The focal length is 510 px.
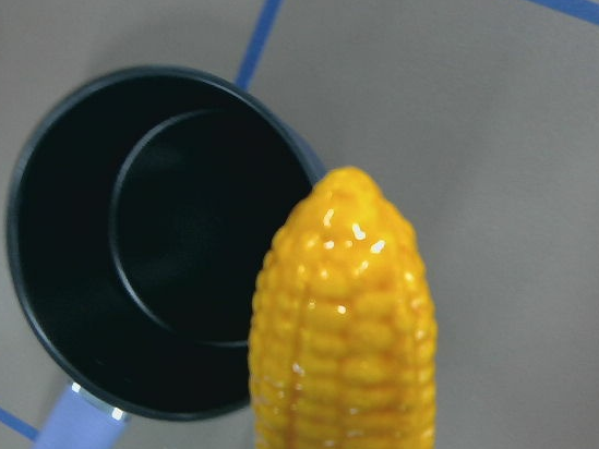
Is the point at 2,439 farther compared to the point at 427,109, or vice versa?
the point at 2,439

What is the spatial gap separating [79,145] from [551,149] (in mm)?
274

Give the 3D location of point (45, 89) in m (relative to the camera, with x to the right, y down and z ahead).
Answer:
(-0.178, -0.095, 0.346)

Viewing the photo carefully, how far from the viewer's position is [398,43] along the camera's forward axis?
0.978 ft

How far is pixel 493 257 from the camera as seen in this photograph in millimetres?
301

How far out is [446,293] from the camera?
1.010ft

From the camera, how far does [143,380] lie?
0.288 metres

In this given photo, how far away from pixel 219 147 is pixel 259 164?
0.028 meters

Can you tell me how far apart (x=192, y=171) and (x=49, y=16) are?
0.495ft

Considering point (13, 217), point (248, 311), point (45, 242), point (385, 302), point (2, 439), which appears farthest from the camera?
point (2, 439)

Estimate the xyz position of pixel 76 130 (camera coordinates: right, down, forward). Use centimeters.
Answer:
(-13.0, -5.5, 28.9)

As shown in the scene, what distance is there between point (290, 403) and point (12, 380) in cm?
30.5

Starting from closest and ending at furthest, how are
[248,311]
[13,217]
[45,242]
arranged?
[13,217]
[45,242]
[248,311]

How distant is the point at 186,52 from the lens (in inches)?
12.75

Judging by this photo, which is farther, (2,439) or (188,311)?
(2,439)

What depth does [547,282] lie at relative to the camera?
29.7 centimetres

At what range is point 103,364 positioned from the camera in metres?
0.285

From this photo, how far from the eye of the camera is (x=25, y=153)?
0.891 feet

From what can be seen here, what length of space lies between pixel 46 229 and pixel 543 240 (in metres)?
0.292

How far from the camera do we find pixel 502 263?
300 millimetres

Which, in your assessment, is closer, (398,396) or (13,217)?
(398,396)

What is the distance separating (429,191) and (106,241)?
215 millimetres

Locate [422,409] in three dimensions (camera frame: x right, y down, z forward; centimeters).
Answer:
(4.0, 6.0, 16.7)
